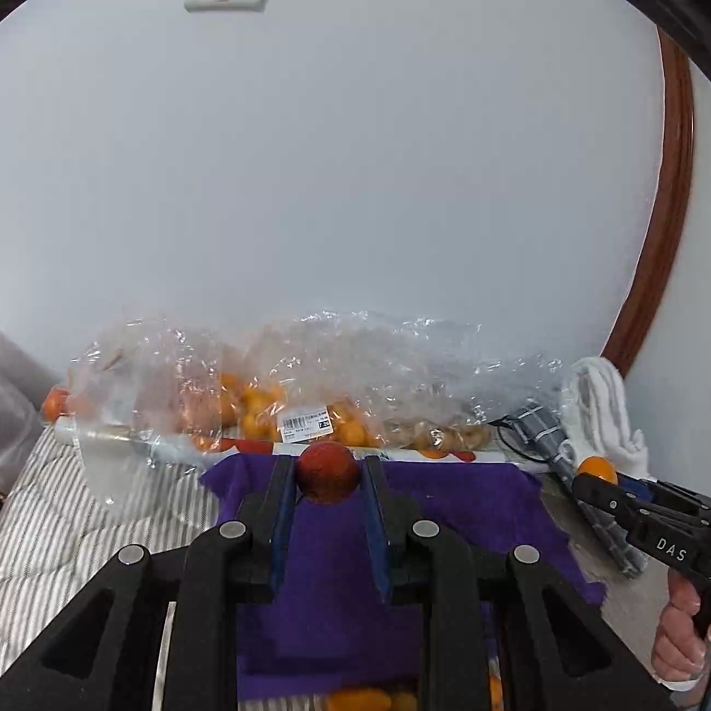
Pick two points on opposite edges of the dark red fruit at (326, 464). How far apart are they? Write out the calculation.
True size ≈ 2.3 cm
Edge pixels: (323, 441), (333, 502)
Size in the image = √((333 - 323)² + (502 - 441)²) = 62 px
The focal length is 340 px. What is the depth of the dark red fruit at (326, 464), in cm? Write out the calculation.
Depth = focal length · true size / size in the image = 340 · 2.3 / 62 = 12.6 cm
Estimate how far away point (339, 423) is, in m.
0.38
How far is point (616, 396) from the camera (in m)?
0.34
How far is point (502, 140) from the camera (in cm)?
30.4
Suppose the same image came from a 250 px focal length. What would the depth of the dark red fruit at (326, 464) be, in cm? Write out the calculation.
Depth = focal length · true size / size in the image = 250 · 2.3 / 62 = 9.3 cm
